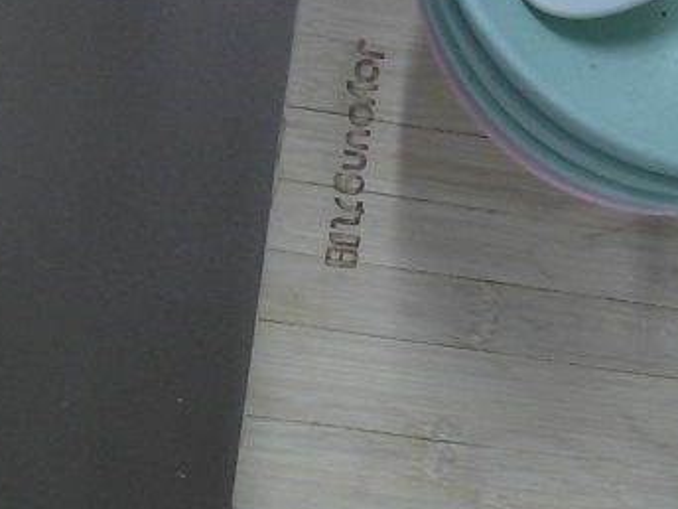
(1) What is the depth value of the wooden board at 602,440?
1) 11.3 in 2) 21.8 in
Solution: 1
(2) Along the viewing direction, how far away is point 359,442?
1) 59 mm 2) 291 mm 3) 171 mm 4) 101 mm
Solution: 2
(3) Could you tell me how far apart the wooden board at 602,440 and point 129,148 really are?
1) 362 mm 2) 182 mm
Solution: 2
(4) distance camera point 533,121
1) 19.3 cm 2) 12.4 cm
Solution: 1
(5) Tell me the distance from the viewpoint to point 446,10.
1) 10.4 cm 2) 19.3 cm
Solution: 2
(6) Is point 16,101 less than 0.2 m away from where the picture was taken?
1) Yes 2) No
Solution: 2
